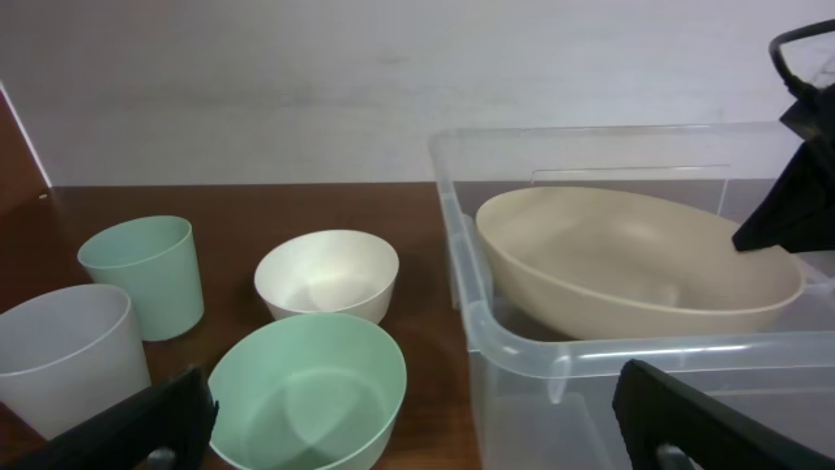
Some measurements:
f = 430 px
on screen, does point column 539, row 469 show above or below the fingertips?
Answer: Below.
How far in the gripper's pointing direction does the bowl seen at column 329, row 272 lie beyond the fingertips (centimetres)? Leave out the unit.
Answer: 27.7
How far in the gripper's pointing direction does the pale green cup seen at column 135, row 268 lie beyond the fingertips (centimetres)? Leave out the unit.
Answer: 18.8
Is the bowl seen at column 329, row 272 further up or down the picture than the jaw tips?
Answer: Up.
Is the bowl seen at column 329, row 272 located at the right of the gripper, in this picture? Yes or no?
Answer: No.
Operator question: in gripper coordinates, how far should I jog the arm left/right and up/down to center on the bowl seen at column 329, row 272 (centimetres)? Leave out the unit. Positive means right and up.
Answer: [-8.6, -13.7]
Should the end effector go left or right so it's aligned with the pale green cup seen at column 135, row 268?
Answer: left
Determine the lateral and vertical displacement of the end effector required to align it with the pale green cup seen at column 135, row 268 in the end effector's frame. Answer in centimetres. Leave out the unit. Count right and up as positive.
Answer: [-20.3, -8.0]
